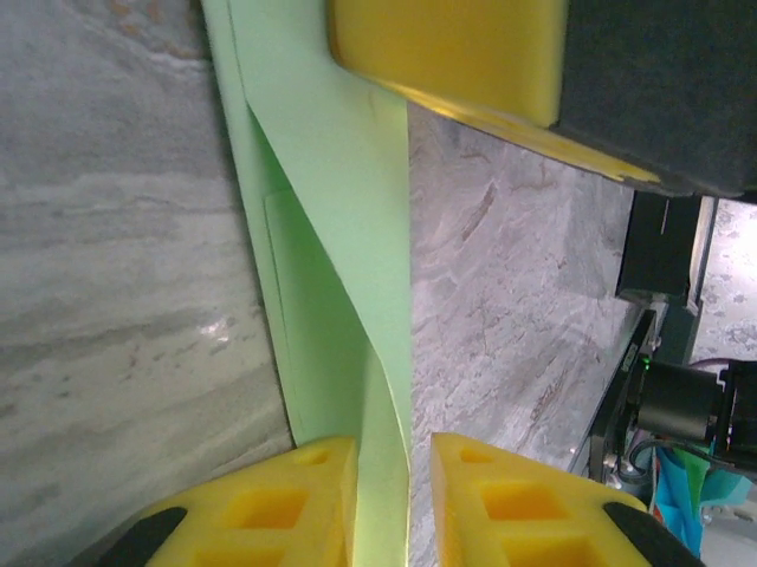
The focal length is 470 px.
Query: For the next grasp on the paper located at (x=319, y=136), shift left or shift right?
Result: left
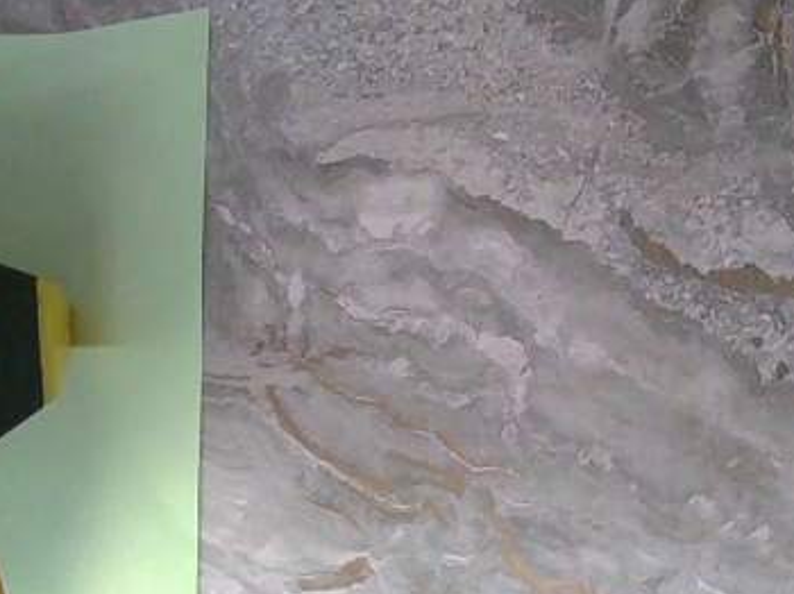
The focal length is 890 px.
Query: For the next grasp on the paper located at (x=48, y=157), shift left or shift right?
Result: left
